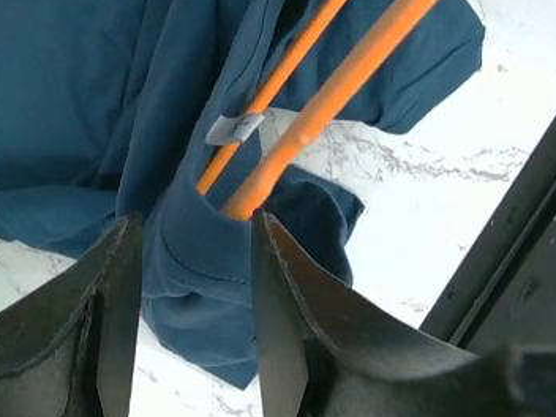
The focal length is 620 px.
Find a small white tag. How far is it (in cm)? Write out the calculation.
Location: (229, 130)
Endpoints: (208, 132), (258, 126)
Apparent size = √((258 − 208)² + (132 − 126)²) = 50 px
Real size ≈ 1.7 cm
Distance = focal length × real size ÷ apparent size = 620 × 1.7 ÷ 50 = 21.1 cm
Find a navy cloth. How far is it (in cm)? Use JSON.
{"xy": [109, 57], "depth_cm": 40.3}
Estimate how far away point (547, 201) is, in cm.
41.5
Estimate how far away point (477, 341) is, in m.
0.423
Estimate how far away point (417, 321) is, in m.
0.423
